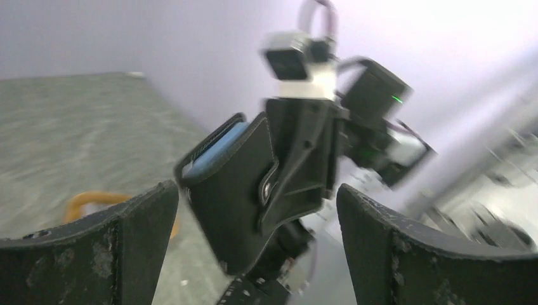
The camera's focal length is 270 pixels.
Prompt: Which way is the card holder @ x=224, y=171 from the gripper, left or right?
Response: left

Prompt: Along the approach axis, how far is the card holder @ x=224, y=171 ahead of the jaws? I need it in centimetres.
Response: approximately 1.6 centimetres

